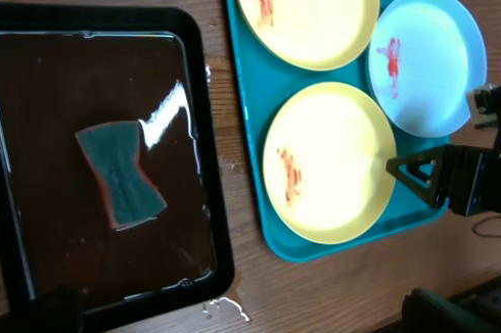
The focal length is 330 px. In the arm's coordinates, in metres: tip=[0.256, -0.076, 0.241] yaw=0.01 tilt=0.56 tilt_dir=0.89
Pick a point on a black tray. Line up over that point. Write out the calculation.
Black tray: pixel (99, 255)
Going straight down, the gripper lands at: (147, 211)
Error right in the image: about -0.042 m
Error up in the image: about -0.042 m
Image right, in the arm's axes = (cos(yaw), sin(yaw)) = (cos(0.01), sin(0.01)) = (1.000, 0.010)
Image up, in the arm's axes = (-sin(yaw), cos(yaw)) = (-0.010, 1.000)
Move = error right * image right + error up * image up = -0.042 * (1.000, 0.010) + (-0.042) * (-0.010, 1.000) = (-0.042, -0.042) m
Target = tip + move = (0.256, -0.076) + (-0.042, -0.042) = (0.214, -0.118) m
Distance to move = sqrt((-0.042)^2 + (-0.042)^2) = 0.059 m
Lined up before the move (within 0.02 m)? 0.059 >= 0.02, so no
